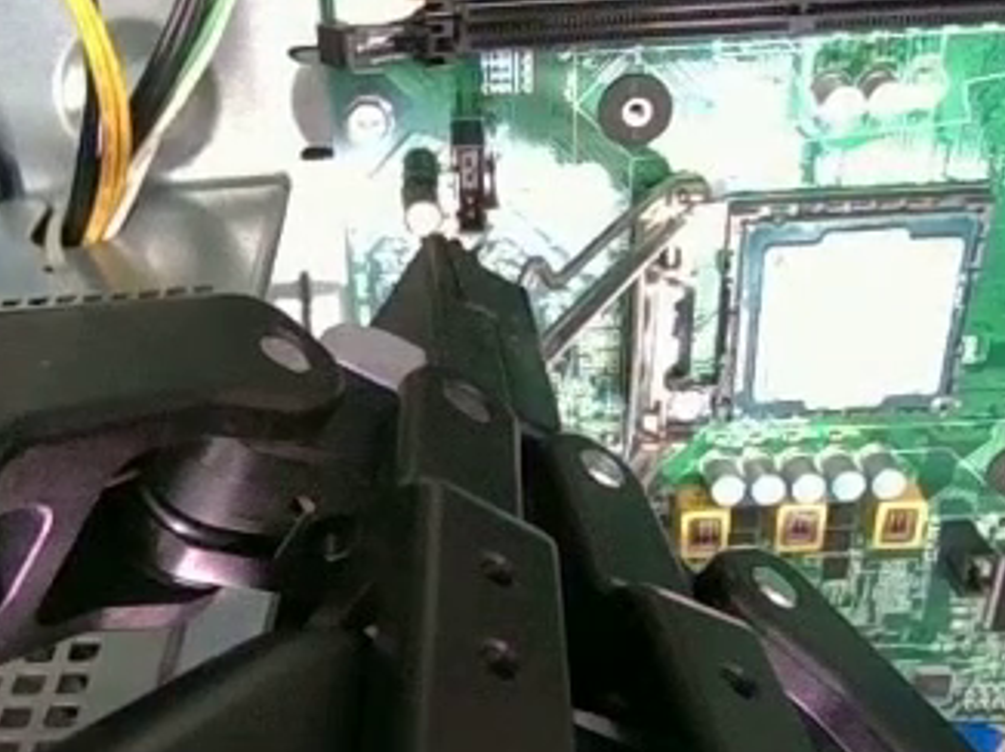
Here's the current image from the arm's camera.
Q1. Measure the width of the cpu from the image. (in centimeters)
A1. 3.8

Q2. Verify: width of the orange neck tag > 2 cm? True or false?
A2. No orange neck tag in view.

